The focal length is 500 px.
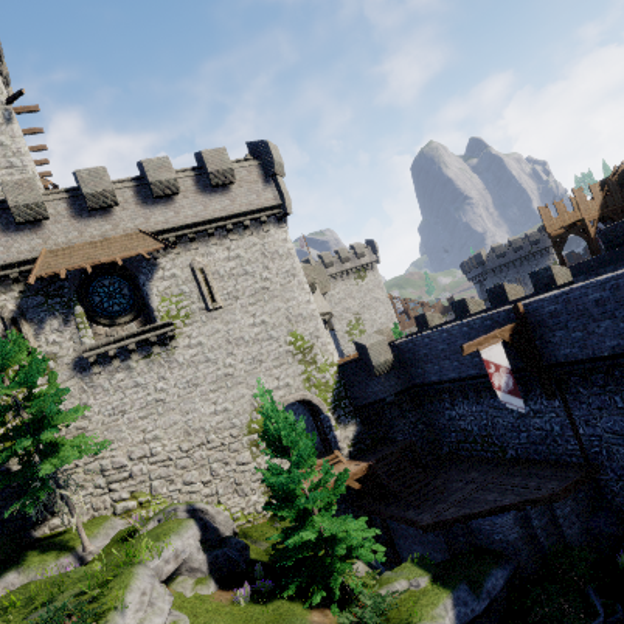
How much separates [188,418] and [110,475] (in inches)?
165

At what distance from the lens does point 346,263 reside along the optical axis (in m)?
66.4

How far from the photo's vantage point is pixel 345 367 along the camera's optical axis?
27.4 m

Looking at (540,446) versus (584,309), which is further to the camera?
(540,446)

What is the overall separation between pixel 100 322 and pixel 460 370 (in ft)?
56.7

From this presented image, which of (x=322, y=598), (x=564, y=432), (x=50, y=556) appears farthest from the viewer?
(x=564, y=432)

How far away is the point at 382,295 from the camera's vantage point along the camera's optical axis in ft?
223

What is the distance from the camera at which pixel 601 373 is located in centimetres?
1729

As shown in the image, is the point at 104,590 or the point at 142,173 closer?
the point at 104,590

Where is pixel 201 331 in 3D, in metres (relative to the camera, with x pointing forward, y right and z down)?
(25.02, -5.50, 1.07)

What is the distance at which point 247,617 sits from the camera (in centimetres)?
1517

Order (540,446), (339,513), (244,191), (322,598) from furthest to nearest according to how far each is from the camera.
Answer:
(244,191), (339,513), (540,446), (322,598)

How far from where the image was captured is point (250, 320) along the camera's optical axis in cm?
2613

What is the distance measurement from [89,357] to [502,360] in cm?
1776

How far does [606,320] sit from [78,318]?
844 inches

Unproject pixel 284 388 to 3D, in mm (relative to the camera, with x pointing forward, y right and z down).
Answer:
(25987, -1405, 4137)

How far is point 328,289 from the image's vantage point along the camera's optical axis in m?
35.1

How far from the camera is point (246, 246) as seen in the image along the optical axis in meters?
27.0

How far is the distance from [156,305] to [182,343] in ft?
7.28

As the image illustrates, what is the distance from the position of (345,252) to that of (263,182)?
128ft

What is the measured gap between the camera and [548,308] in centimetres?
1835

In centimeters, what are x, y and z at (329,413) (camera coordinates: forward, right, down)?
(2642, 99, 557)

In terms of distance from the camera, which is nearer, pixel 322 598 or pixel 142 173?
pixel 322 598
